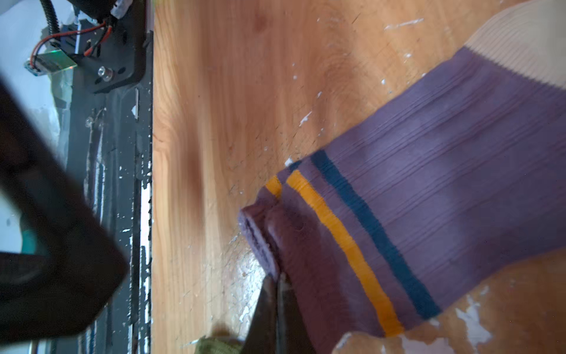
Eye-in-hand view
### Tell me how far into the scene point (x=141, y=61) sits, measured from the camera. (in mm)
202

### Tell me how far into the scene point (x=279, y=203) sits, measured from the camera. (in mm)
125

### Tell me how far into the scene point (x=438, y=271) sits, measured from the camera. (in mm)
97

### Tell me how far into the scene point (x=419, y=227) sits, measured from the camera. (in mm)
102

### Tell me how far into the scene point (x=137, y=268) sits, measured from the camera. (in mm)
172

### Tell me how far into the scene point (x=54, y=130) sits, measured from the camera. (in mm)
230

